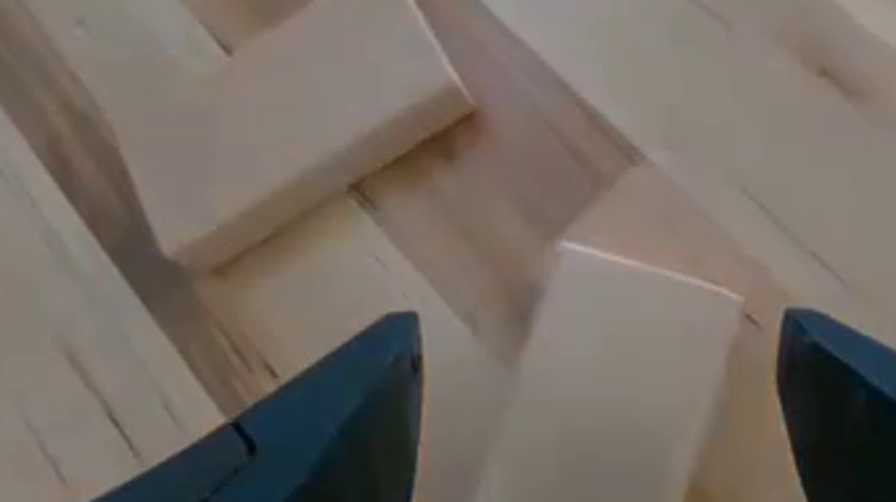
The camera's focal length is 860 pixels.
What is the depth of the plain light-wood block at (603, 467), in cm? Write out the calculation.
True span ~ 3.1 cm
Edges: (501, 432), (684, 495)
Apparent span = sqrt((684 - 501)**2 + (495 - 432)**2) = 194 px
Distance = focal length * true span / apparent span = 860 * 3.1 / 194 = 13.7 cm
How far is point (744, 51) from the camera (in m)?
0.155
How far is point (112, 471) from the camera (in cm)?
15.7
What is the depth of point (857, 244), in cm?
14.3
